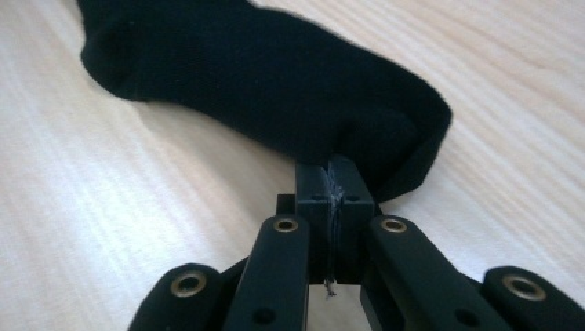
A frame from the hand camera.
Q1. What is the direct line distance between the spot at (542, 131) and the sock at (276, 83)? Reply in plain English.
A1. Around 0.122m.

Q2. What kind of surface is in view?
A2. A light wood-grain tabletop

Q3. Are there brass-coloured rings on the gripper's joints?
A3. Yes, the gripper's joints have brass-coloured rings.

Q4. How far into the scene is the sock at (276, 83), counting from the camera? Reply in plain English.
A4. Looks like 0.111m.

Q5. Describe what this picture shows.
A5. A black sock lies on a light wood-grain surface, with the black jaws of a gripper reaching its edge.

